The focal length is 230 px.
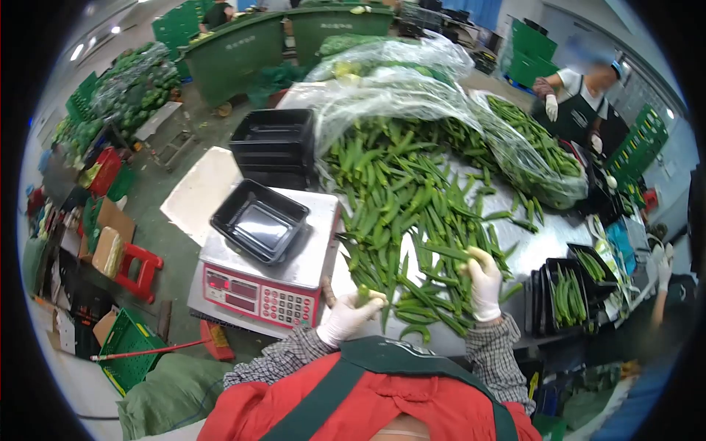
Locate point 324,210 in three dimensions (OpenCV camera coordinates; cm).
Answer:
(-8.2, -2.6, 49.7)

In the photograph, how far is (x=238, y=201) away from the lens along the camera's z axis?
46.9 cm

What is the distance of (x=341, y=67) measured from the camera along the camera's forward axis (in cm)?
149.4

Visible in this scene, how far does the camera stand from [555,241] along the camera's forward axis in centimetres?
62.0

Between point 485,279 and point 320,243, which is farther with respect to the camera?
point 320,243

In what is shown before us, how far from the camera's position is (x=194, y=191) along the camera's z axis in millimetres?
826

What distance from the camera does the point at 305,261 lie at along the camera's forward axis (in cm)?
43.8

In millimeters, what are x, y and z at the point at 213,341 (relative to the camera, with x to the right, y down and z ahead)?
(-927, 743, 1037)

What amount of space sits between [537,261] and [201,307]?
1017 millimetres

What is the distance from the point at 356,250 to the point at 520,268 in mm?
514

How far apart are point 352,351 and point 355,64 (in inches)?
73.83

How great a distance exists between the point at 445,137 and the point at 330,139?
0.451 meters

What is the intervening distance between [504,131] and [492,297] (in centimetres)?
62.4

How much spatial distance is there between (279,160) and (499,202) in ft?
2.318

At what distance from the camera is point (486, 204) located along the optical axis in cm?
66.1

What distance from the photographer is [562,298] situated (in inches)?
13.83

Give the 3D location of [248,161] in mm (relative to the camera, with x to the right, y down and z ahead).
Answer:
(-297, -160, 526)

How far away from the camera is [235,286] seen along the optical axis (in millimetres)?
439

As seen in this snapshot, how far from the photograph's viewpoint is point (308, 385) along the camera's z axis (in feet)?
0.596

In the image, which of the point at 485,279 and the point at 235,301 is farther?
the point at 235,301
